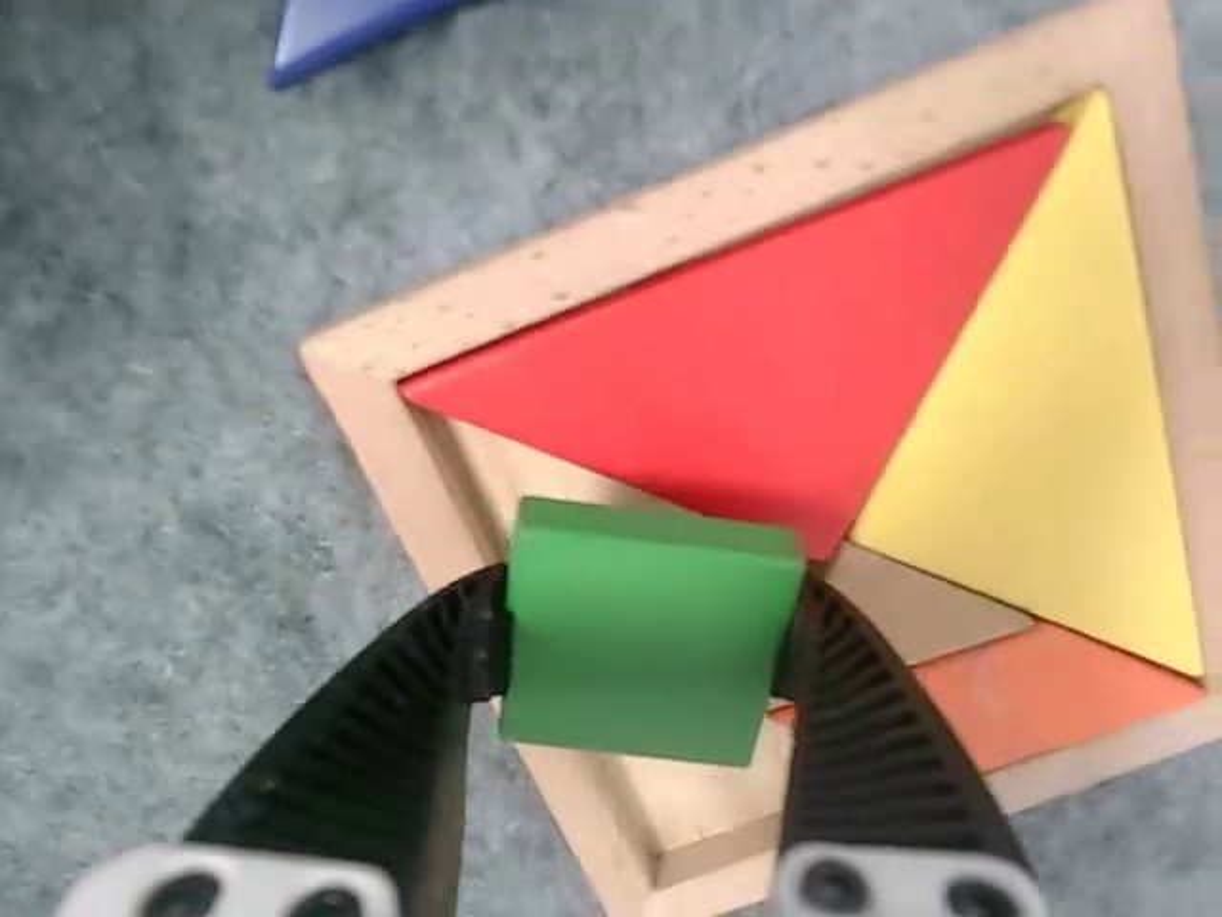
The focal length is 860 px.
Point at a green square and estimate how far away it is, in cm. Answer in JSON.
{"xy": [650, 633], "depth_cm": 11.6}
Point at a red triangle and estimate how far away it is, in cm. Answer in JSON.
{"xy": [745, 365], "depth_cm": 12.8}
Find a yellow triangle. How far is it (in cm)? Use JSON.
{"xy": [1032, 423], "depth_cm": 13.3}
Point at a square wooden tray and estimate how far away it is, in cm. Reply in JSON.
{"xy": [365, 383], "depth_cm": 12.7}
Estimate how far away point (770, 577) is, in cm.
11.3
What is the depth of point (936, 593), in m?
0.145
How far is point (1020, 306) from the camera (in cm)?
12.7
